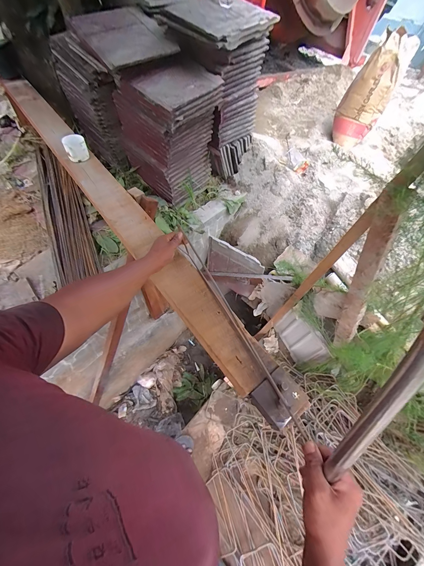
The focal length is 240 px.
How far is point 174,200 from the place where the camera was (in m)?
1.44

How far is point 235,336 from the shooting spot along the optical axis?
0.62 m

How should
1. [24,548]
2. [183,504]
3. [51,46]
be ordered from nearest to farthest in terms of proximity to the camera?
[24,548] < [183,504] < [51,46]

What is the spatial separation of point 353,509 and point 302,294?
822mm

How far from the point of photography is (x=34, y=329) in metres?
0.31

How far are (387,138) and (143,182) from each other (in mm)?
1930

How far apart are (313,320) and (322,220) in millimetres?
637

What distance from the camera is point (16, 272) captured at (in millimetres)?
1220

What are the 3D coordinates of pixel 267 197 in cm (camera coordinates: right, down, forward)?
(35.1, -54.4, 154.1)

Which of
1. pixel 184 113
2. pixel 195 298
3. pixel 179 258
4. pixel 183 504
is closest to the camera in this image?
pixel 183 504

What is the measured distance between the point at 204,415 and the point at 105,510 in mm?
1200

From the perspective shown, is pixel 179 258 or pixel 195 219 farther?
pixel 195 219

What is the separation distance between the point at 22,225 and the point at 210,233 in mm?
1091

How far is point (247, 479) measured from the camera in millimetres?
1132

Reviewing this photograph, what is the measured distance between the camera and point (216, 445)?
4.000 ft

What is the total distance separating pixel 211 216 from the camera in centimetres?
147.0

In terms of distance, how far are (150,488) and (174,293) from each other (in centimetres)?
44.8

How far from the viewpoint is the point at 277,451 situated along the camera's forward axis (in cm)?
115.2

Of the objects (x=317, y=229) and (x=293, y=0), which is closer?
(x=317, y=229)

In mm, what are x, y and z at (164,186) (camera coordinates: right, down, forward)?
(-277, -560, 1402)

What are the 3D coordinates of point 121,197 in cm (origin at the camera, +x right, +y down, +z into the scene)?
(-33.3, -31.7, 89.6)

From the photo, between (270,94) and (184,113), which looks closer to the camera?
(184,113)

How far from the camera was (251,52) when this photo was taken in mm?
1158
